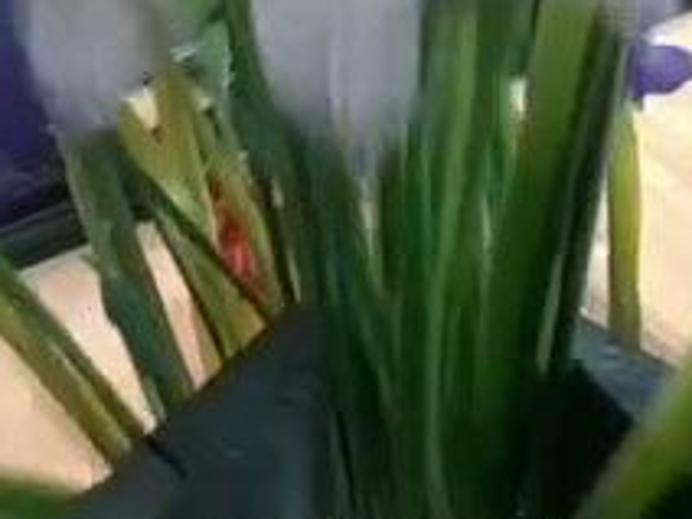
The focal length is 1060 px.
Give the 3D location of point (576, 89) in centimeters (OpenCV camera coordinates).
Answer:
(2.1, -1.5, 9.5)

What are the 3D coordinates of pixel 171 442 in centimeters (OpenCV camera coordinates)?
(-1.2, 1.3, 7.6)

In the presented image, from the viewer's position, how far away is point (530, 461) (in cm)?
10.1

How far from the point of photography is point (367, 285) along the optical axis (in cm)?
10.1

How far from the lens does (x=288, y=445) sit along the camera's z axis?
0.077 meters

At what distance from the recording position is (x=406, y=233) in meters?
0.099

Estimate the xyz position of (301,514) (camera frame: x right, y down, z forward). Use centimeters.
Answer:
(-0.3, 1.9, 8.3)

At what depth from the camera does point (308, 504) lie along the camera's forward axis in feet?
0.282

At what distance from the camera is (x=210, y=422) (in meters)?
0.079

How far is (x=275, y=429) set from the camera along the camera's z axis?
78 mm

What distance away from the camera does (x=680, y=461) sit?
74 mm

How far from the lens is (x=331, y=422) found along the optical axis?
0.100 m
